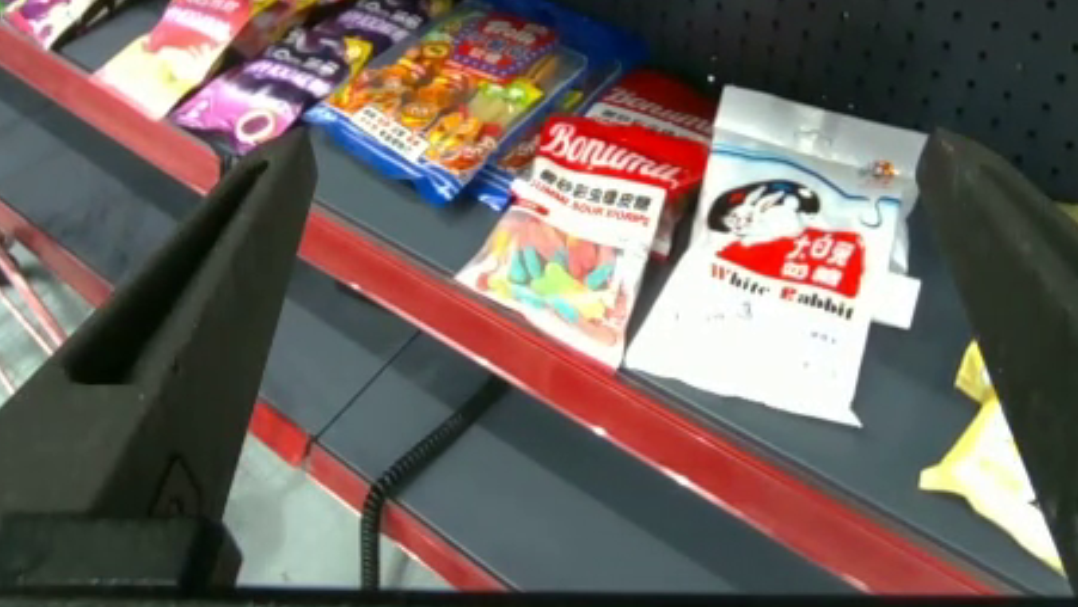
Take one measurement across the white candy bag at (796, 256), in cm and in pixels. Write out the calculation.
Real size ≈ 12.7 cm
Edge pixels: (693, 228), (891, 283)
Size in the image = √((891 - 693)² + (283 - 228)²) = 205 px
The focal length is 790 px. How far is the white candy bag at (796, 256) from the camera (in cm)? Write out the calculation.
Depth = focal length × real size / size in the image = 790 × 12.7 / 205 = 48.9 cm
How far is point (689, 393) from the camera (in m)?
0.48
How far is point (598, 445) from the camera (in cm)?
90.0
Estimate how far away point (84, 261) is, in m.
1.11
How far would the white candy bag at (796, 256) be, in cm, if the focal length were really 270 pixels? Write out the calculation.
Depth = focal length × real size / size in the image = 270 × 12.7 / 205 = 16.7 cm
